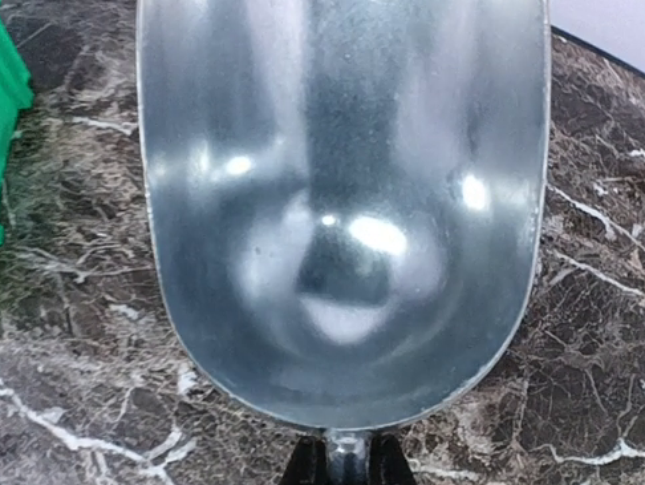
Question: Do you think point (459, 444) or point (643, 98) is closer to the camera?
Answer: Comparing how far point (459, 444) and point (643, 98) are from the camera, the nearer is point (459, 444).

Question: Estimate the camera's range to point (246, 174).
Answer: Point (246, 174) is at a depth of 84 mm.

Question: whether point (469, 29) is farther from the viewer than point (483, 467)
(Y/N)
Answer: N

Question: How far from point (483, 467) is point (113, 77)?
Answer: The Euclidean distance from point (113, 77) to point (483, 467) measures 316 mm.

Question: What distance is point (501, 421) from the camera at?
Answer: The camera is separated from point (501, 421) by 223 mm.

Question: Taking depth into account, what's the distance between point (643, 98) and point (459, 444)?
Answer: Point (459, 444) lies at a distance from point (643, 98) of about 331 mm.

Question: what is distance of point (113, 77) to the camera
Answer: The distance from the camera to point (113, 77) comes out to 255 mm.

